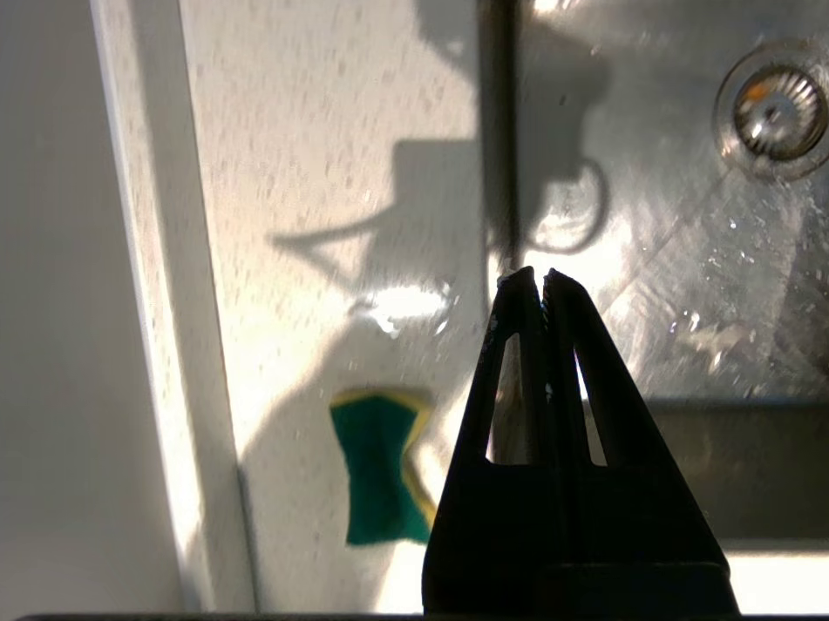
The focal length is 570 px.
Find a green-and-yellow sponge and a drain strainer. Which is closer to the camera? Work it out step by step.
Green-and-yellow sponge: at (377, 469), depth ≈ 32.2 cm
Drain strainer: at (780, 112), depth ≈ 51.3 cm
Depths: 32.2 < 51.3
Closer to the camera: green-and-yellow sponge
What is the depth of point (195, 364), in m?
0.288
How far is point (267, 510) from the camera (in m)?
0.334
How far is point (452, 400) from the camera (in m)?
0.326
